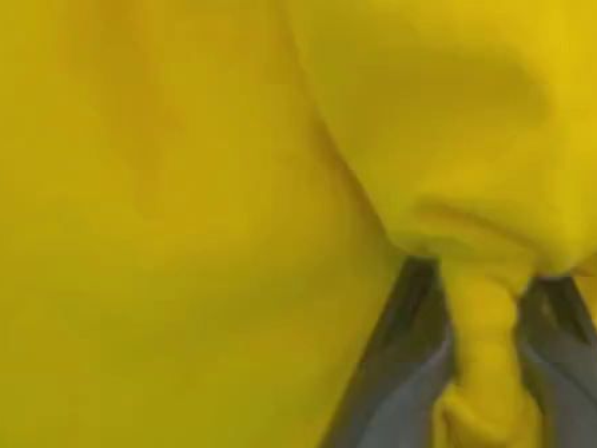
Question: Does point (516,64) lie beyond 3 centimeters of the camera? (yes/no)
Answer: Yes.

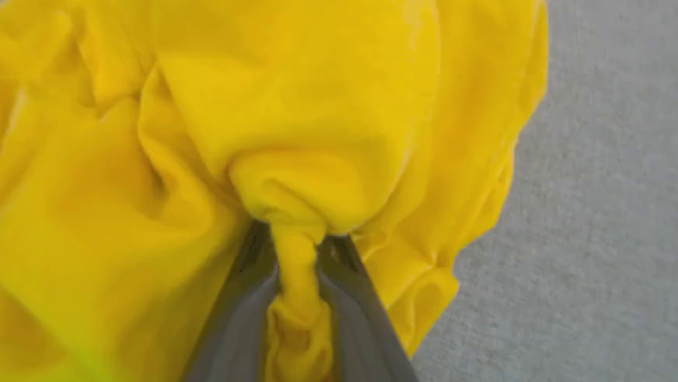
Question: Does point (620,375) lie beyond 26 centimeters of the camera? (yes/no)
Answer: No.

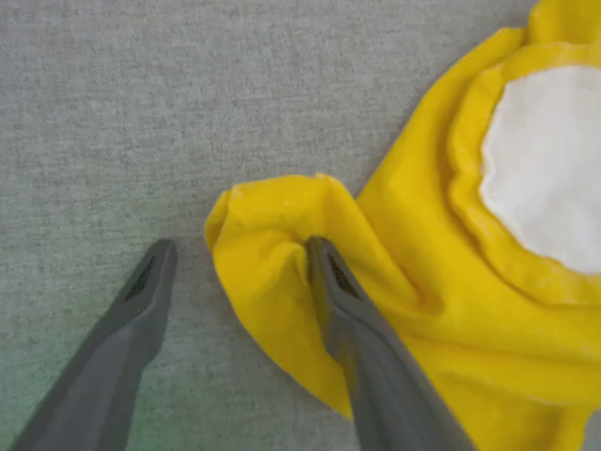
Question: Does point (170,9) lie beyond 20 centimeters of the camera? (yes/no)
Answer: No.

